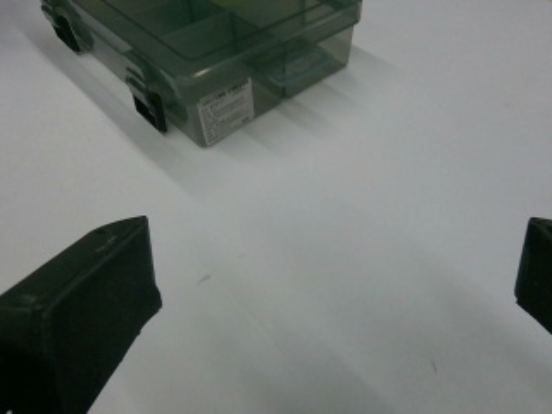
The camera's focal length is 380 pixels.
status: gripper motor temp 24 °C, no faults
Prompt: In this picture, how far from the camera is the spot at pixel [468, 159]? Measure in cm. Number only.
Response: 20.5

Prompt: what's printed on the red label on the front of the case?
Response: The label is white, not red.

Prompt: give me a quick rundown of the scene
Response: A translucent green compartment case with dark latches sits on a white surface near the top of the view. Two black gripper fingers come in from the lower left and the right edge. The surface between them is empty apart from a few small marks.

Prompt: Not the pixel distance, the real one: how far is the spot at pixel [468, 159] from the box @ [223, 52]? Measure in cm. Number only.
Response: 14.6

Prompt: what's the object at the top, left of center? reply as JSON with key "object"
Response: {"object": "translucent green compartment box"}

Prompt: Which sits further from the lens, the spot at pixel [416, 314] or the box @ [223, 52]?
Response: box @ [223, 52]

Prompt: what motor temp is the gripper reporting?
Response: The gripper motor is reporting 24 °C.

Prompt: Camera distance of the spot at pixel [131, 199]? Measure in cm. Number only.
Response: 19.6

